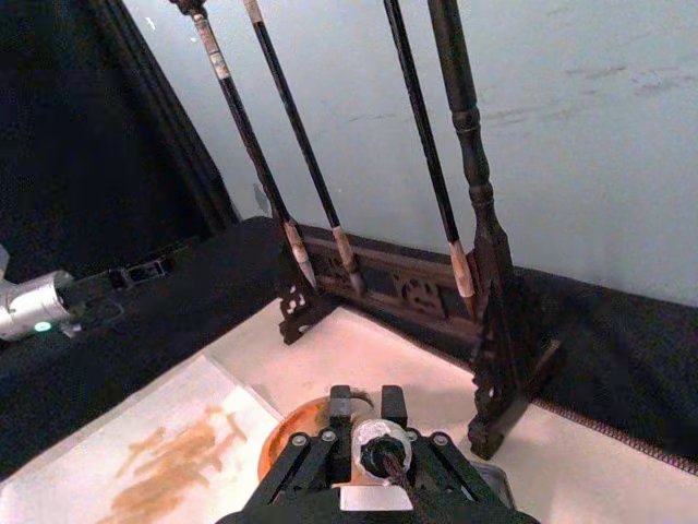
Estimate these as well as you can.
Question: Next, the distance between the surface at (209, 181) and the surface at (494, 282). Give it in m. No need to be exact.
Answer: 0.96 meters

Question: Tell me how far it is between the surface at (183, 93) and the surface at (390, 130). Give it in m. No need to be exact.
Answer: 0.67 meters

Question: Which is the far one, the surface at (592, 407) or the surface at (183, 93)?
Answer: The surface at (183, 93)

